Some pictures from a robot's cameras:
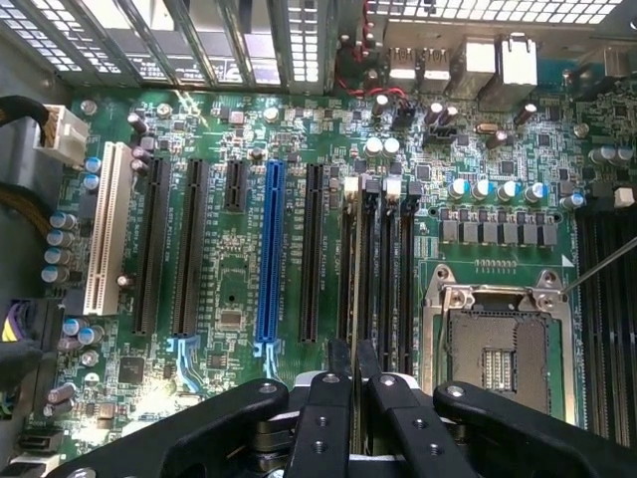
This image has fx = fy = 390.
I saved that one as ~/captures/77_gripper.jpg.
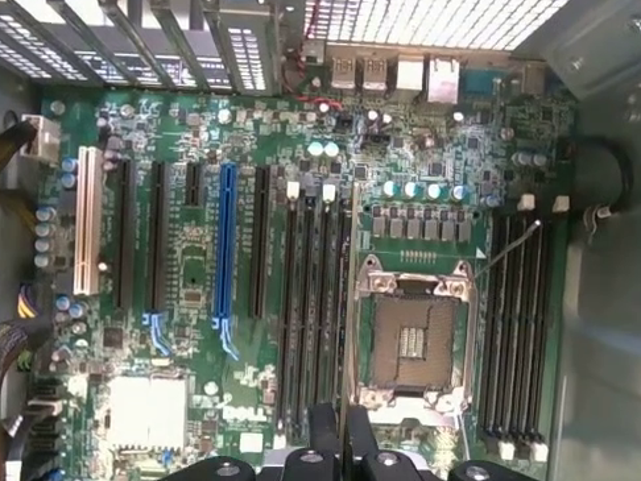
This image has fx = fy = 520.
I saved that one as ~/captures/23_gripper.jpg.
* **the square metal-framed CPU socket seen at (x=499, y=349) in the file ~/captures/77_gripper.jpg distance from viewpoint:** 19.2 cm
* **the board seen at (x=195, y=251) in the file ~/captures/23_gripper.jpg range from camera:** 30.7 cm
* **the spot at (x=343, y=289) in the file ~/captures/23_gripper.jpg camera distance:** 30.9 cm
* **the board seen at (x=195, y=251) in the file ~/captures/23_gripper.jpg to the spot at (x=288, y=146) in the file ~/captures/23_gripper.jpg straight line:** 8.3 cm
